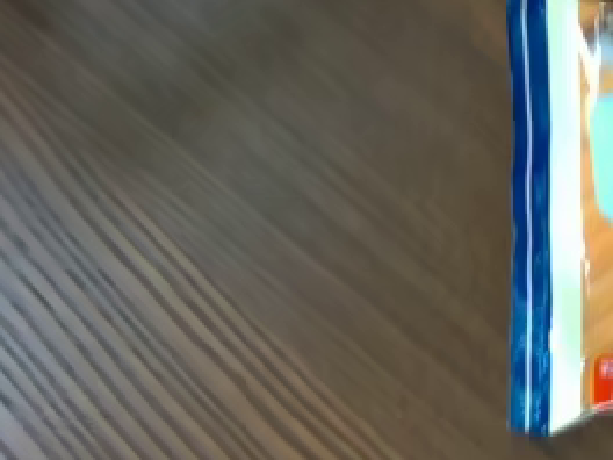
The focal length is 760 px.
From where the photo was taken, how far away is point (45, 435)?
263mm

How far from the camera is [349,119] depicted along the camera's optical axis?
0.839 feet

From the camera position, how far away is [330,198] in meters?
0.256

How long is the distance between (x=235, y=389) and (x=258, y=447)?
0.021 meters

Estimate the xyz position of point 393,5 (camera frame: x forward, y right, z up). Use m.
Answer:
(0.255, 0.030, 0.076)

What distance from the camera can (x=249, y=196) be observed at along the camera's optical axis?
10.16 inches

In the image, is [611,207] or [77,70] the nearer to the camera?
[611,207]

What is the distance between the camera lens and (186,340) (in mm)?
259

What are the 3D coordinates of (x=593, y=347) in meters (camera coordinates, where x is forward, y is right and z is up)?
(0.212, 0.084, -0.034)

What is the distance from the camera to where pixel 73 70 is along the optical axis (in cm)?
26.4

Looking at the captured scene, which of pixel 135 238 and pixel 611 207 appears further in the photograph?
pixel 135 238

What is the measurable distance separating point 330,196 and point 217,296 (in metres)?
0.051

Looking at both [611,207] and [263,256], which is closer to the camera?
[611,207]

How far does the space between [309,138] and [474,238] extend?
2.56 inches

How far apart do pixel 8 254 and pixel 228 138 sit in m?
0.083

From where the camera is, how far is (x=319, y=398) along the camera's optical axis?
255 millimetres

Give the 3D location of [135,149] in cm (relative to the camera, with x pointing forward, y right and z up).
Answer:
(26.2, -5.6, 2.7)

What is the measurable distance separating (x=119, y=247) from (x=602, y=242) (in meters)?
0.156

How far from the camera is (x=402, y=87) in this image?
254 millimetres

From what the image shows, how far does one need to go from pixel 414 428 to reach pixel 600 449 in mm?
64

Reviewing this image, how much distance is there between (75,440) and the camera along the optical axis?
10.32 inches
